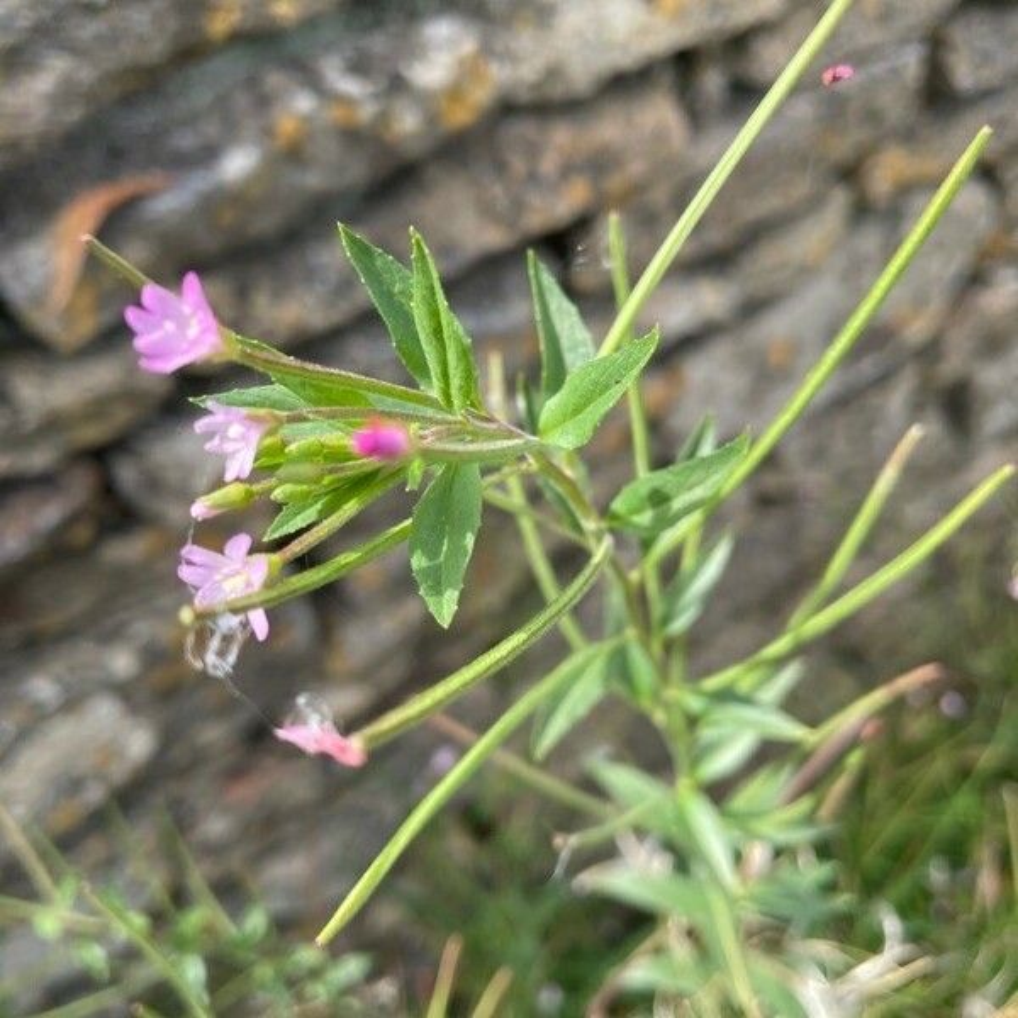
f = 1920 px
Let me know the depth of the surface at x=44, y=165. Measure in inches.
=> The surface at x=44, y=165 sits about 11.7 inches away.
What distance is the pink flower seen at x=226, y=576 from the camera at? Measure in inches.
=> Approximately 8.4 inches.
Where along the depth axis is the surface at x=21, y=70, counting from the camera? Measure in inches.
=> It's roughly 11.3 inches from the lens.
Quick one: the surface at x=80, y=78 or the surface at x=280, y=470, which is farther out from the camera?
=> Looks like the surface at x=80, y=78.
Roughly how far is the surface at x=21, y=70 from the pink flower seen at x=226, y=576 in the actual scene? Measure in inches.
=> ~4.4 inches
